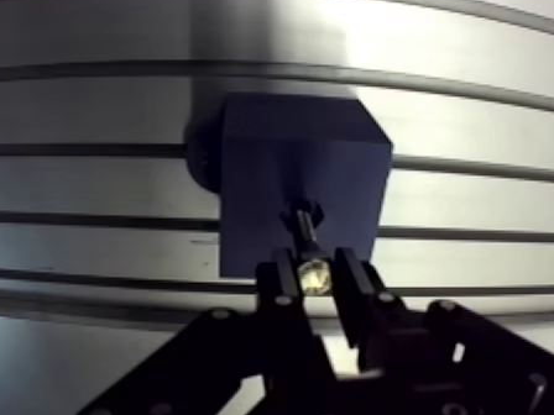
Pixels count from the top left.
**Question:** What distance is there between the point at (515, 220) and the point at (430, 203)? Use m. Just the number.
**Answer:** 0.072

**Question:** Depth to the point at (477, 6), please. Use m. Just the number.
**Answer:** 0.243

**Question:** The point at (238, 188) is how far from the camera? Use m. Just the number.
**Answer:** 0.206

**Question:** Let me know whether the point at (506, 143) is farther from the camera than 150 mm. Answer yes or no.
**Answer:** yes

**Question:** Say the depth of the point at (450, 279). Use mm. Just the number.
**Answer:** 330

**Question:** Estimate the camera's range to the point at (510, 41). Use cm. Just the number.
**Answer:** 24.7

